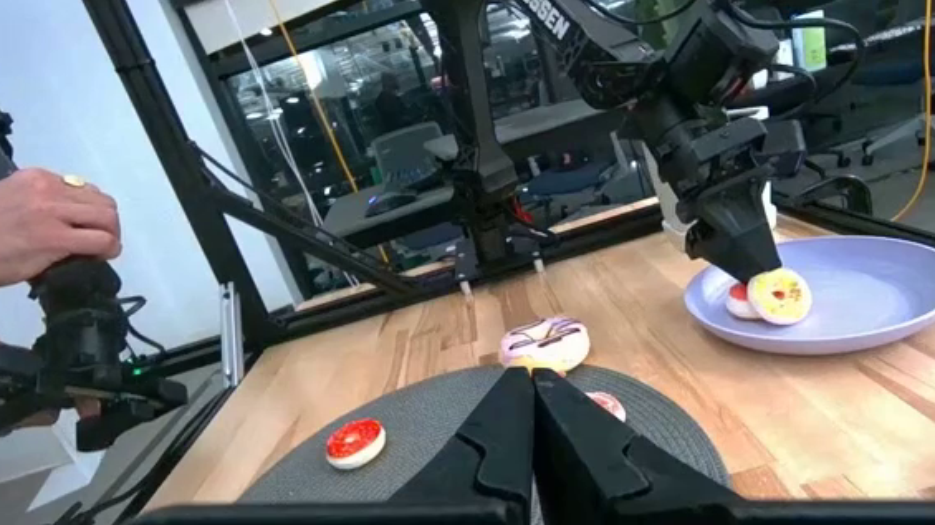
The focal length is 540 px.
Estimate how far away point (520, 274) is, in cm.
75.6
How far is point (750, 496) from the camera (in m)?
0.29
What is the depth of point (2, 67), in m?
2.43
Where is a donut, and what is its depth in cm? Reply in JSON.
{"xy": [359, 438], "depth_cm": 43.3}
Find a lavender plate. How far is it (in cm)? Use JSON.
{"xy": [884, 280], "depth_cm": 44.3}
